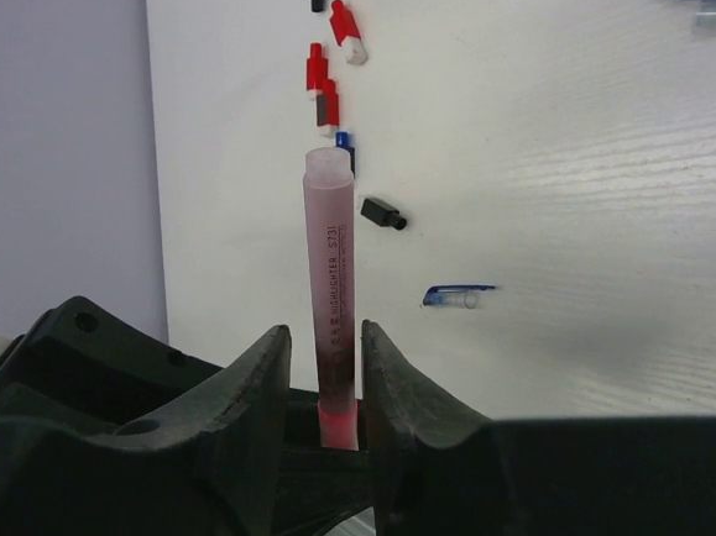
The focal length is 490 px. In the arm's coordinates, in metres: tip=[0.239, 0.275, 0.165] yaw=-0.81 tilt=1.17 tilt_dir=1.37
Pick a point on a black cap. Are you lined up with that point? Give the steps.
Black cap: at (377, 210)
Where the gripper would land if lowered straight down: (567, 306)
Gap right in the image ~ -0.119 m
Gap up in the image ~ 0.056 m
Image right, in the arm's axes = (cos(yaw), sin(yaw)) = (cos(-0.81), sin(-0.81)) = (0.689, -0.724)
Image up, in the arm's axes = (-sin(yaw), cos(yaw)) = (0.724, 0.689)
Move = gap right * image right + gap up * image up = -0.119 * (0.689, -0.724) + 0.056 * (0.724, 0.689) = (-0.041, 0.125) m
Target = tip + move = (0.239, 0.275) + (-0.041, 0.125) = (0.198, 0.400) m
Length of the move = sqrt((-0.041)**2 + 0.125**2) = 0.132 m
Lined up (within 0.02 m)? 0.132 >= 0.02, so no
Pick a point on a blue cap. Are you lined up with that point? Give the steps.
Blue cap: at (344, 134)
Where the gripper would land if lowered straight down: (567, 306)
Gap right in the image ~ -0.154 m
Gap up in the image ~ 0.114 m
Image right, in the arm's axes = (cos(yaw), sin(yaw)) = (cos(-0.81), sin(-0.81)) = (0.689, -0.724)
Image up, in the arm's axes = (-sin(yaw), cos(yaw)) = (0.724, 0.689)
Move = gap right * image right + gap up * image up = -0.154 * (0.689, -0.724) + 0.114 * (0.724, 0.689) = (-0.024, 0.190) m
Target = tip + move = (0.239, 0.275) + (-0.024, 0.190) = (0.215, 0.465) m
Length of the move = sqrt((-0.024)**2 + 0.190**2) = 0.192 m
Lined up (within 0.02 m)? 0.192 >= 0.02, so no
